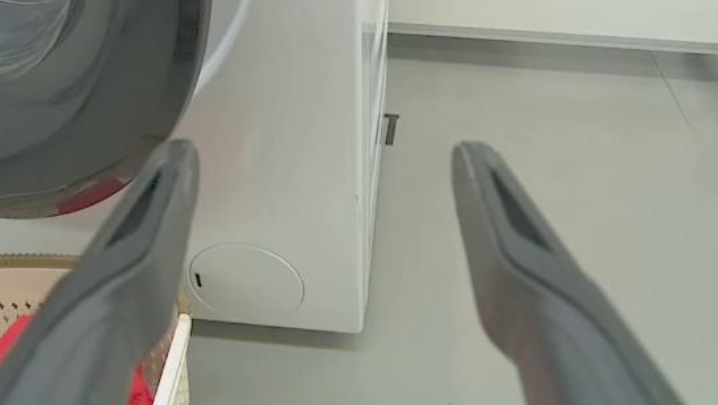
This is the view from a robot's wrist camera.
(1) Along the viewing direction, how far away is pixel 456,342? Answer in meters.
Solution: 0.665 m.
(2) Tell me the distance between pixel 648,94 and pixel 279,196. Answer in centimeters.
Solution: 74.7 cm.
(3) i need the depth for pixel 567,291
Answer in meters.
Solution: 0.079 m.
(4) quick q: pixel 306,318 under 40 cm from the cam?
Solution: No.
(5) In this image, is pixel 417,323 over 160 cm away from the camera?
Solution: No.
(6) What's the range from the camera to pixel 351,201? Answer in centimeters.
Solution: 52.1 cm.
